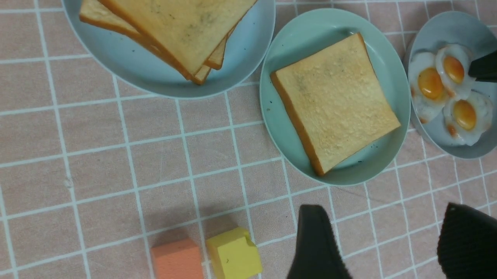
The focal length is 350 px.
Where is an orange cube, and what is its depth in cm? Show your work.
Pixel: (176, 259)
Edges: (153, 263), (201, 257)
Size in pixels = sqrt((201 - 153)^2 + (263 - 257)^2) = 48 px
Physical size ≈ 3.9 cm
Depth = focal length * physical size / size in pixels = 350 * 3.9 / 48 = 28.4 cm
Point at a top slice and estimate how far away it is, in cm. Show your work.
Pixel: (328, 88)
Edges: (314, 53), (359, 149)
Size in pixels = sqrt((359 - 314)^2 + (149 - 53)^2) = 106 px
Physical size ≈ 11.2 cm
Depth = focal length * physical size / size in pixels = 350 * 11.2 / 106 = 37.0 cm
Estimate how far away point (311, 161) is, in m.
0.381
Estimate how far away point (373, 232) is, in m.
0.410
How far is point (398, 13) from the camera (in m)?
0.472
